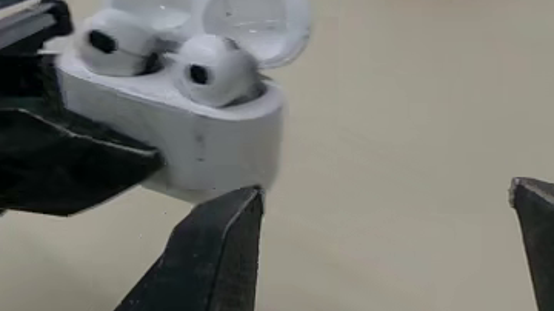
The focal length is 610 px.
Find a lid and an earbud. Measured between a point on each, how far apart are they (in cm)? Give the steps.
Lid: at (257, 10), depth ≈ 13.9 cm
Earbud: at (217, 74), depth ≈ 12.9 cm
Difference in the image plane ≈ 1.8 cm
Depth difference = 13.9 − 12.9 = 1.0 cm
Straight-line distance = √(difference in the image plane² + depth difference²) = √(1.8² + 1.0²) = 2.1 cm
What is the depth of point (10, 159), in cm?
13.8
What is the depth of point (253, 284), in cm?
9.2
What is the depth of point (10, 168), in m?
0.14
